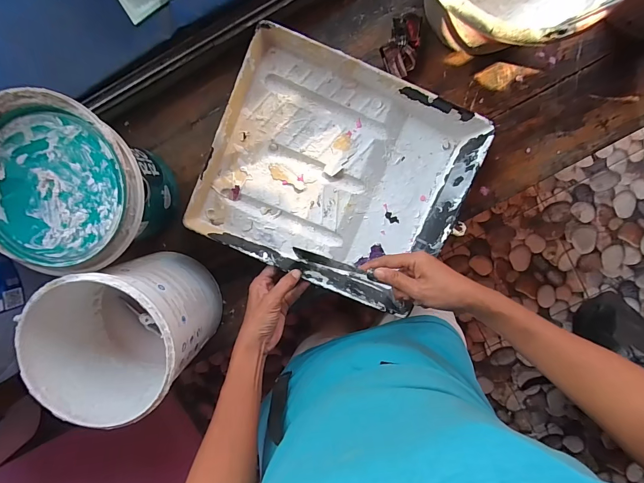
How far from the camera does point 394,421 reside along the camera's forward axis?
9.39 inches

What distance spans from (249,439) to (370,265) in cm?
24.8

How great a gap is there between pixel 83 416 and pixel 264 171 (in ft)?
1.24

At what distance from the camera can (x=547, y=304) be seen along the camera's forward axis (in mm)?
1273

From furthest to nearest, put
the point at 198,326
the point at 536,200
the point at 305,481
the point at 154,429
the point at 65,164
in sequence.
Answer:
the point at 536,200 > the point at 154,429 > the point at 198,326 > the point at 65,164 > the point at 305,481

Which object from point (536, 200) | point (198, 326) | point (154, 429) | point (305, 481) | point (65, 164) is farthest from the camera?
point (536, 200)

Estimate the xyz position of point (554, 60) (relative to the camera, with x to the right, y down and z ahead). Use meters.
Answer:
(0.336, -0.262, 0.497)

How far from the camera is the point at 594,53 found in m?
0.49

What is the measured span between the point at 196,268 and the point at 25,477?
767mm

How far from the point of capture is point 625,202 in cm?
121.4

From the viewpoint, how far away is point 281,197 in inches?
19.55

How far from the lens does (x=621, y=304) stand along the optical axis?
120.8 centimetres

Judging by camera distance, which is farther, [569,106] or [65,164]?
[569,106]

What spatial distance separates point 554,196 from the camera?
122.2 centimetres

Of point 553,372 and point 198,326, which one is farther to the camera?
point 198,326

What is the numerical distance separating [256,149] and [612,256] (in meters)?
1.39

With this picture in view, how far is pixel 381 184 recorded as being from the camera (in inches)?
20.27

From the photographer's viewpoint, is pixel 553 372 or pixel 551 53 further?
pixel 551 53

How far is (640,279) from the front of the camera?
4.100 feet

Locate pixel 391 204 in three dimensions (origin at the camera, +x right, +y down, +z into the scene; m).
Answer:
(0.105, -0.057, 0.523)

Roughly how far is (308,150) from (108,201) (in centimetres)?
25.8

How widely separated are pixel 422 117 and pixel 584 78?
0.24 meters

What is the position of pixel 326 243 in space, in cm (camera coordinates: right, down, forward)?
(0.6, 0.3, 51.0)
